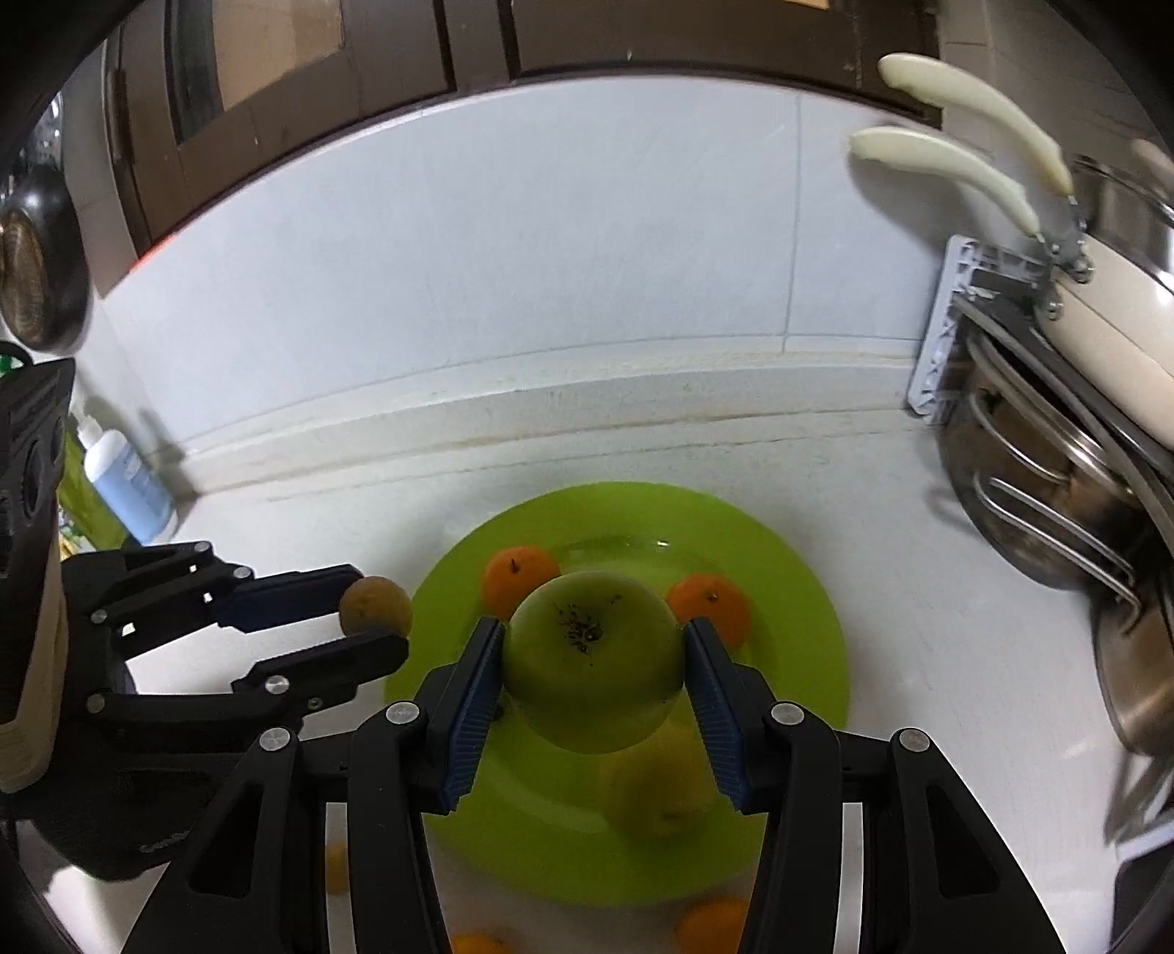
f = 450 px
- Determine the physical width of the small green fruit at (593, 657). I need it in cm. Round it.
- 4 cm
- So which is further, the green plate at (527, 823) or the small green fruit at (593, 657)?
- The green plate
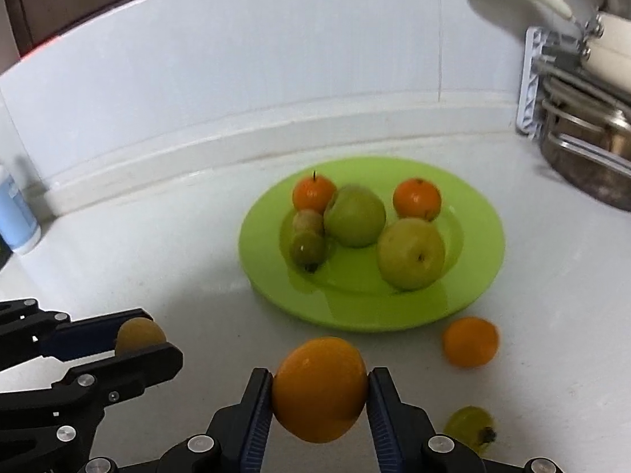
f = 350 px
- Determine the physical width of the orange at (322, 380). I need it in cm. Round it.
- 3 cm
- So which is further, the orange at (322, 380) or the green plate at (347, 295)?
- The green plate
